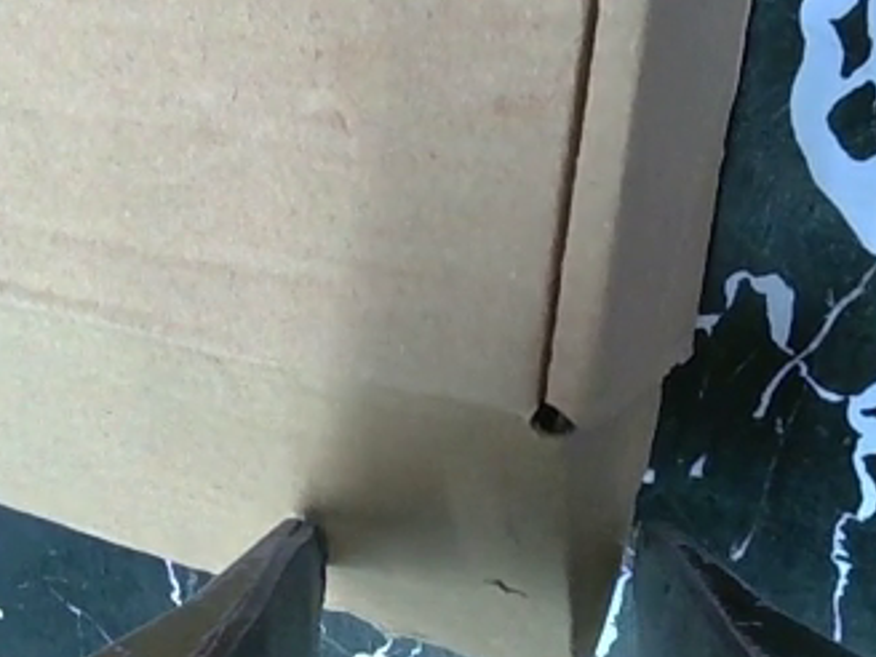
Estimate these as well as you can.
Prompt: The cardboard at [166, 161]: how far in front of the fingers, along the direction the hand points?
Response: 2.8 centimetres from the fingertips.

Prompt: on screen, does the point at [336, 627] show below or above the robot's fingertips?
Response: The point at [336, 627] appears below the robot's fingertips in the photo.

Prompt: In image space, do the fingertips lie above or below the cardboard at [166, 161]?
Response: In the picture, the fingertips are below the cardboard at [166, 161].

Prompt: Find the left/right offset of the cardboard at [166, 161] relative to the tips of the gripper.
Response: Just about 3.9 centimetres left.

